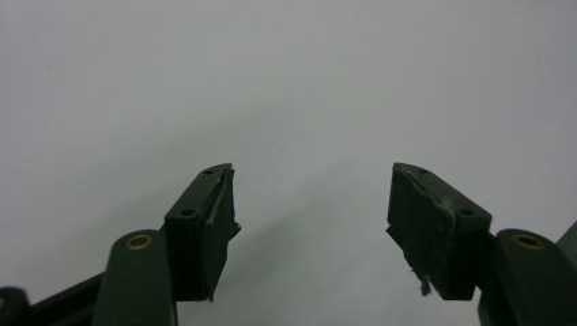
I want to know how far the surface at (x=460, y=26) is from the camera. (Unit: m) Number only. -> 0.257
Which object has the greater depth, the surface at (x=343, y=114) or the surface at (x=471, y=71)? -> surface at (x=471, y=71)
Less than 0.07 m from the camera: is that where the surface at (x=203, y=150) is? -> Nope
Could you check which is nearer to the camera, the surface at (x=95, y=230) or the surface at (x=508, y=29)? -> surface at (x=95, y=230)
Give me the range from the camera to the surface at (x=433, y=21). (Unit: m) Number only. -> 0.253
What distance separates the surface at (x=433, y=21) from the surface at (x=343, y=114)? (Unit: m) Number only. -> 0.138
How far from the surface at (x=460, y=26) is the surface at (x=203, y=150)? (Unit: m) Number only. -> 0.245
